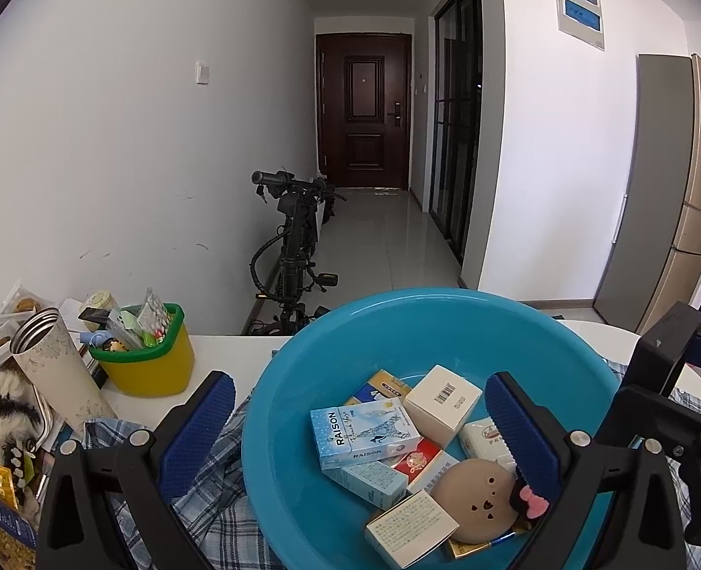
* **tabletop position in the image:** column 234, row 352
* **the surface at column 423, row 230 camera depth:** 2.787 m
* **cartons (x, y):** column 361, row 438
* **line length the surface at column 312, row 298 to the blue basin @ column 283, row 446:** 1.662 m
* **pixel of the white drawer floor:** Not in frame
